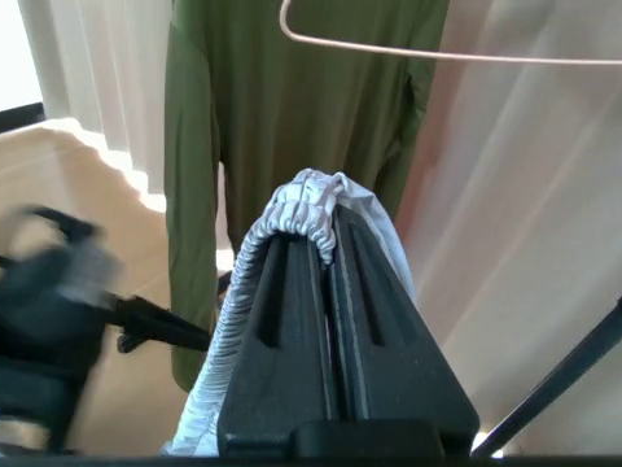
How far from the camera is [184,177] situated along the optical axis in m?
0.515

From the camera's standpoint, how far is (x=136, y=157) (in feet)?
4.209

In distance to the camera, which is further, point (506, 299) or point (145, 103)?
point (145, 103)

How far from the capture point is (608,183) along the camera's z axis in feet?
1.873

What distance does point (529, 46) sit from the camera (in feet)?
1.811

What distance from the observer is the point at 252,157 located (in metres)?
0.582

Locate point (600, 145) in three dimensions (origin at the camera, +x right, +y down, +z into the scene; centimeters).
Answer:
(37.4, -11.3, 55.6)

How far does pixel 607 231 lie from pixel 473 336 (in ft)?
1.056

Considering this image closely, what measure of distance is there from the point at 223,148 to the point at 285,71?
0.128 m

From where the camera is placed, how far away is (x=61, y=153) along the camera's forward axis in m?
1.491

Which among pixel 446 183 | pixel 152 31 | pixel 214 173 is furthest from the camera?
pixel 152 31

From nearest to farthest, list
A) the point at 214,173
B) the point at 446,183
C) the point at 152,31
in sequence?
the point at 214,173, the point at 446,183, the point at 152,31

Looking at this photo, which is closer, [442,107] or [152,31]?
[442,107]

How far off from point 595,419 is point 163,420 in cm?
84.7

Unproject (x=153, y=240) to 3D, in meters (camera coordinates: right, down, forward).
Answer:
(-0.484, 0.021, 1.269)

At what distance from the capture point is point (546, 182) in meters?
0.620

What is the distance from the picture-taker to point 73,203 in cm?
133.2

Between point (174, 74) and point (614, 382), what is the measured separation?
31.72 inches

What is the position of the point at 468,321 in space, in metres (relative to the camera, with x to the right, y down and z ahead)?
(0.303, 0.169, 0.824)

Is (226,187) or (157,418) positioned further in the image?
(157,418)

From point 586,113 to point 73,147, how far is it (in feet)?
5.200

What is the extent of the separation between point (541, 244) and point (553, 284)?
7.2 cm

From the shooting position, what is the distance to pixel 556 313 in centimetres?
70.1
